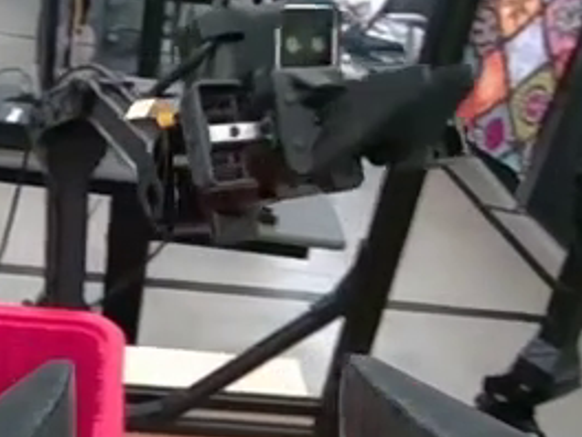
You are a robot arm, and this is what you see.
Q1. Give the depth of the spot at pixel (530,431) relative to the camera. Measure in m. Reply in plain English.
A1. The spot at pixel (530,431) sits 0.974 meters from the camera.

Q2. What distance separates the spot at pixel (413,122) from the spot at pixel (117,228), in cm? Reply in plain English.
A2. The distance separating the spot at pixel (413,122) and the spot at pixel (117,228) is roughly 95.7 centimeters.

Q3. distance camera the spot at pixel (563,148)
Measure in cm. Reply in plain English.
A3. In this image, the depth of the spot at pixel (563,148) is roughly 376.0 centimeters.

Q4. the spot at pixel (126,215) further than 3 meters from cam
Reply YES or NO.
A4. NO

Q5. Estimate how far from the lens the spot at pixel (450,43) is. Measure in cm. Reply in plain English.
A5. The spot at pixel (450,43) has a depth from the camera of 74.2 centimeters.

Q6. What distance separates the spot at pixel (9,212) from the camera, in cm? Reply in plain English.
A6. The spot at pixel (9,212) sits 290.8 centimeters from the camera.

